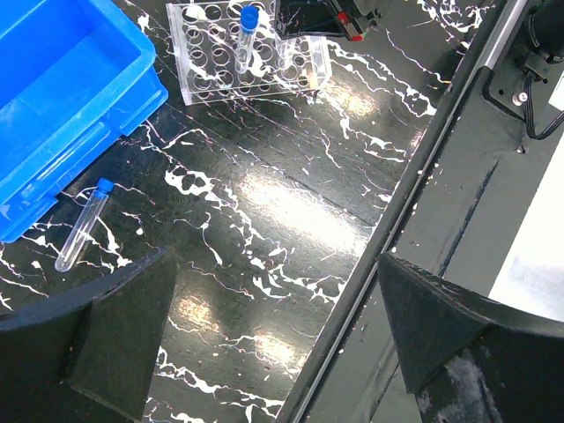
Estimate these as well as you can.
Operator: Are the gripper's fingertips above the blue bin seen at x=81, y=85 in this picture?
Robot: No.
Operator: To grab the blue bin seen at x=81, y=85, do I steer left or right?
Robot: Pretty sure it's left.
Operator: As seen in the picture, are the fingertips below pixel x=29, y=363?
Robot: No.
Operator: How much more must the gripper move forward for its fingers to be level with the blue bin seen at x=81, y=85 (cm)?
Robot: Around 19.7 cm to go.
